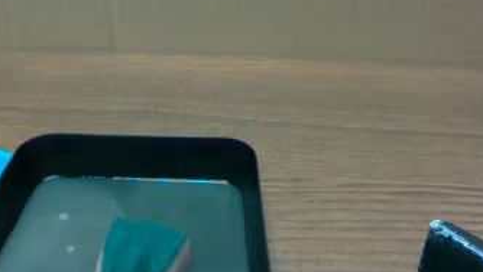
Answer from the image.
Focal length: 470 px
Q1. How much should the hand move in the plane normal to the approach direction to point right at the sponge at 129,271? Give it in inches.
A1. left: 1.5, down: 5.8

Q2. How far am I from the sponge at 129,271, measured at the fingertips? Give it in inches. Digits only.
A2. 7.9

